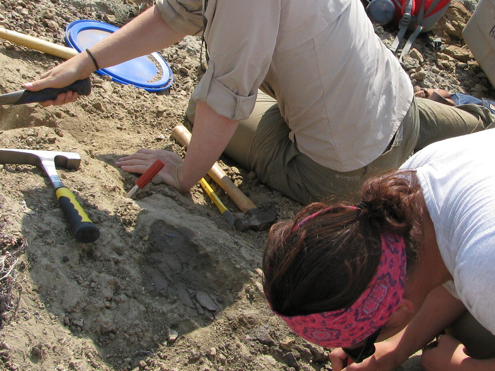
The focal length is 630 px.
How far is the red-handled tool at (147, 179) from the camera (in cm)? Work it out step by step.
Edge pixels: (126, 197), (162, 161)
Actual span across the line of sight ≈ 20.6 cm
Span in pixels = sqrt((162 - 126)^2 + (197 - 161)^2) = 51 px
Distance = focal length * actual span / span in pixels = 630 * 20.6 / 51 = 254.5 cm
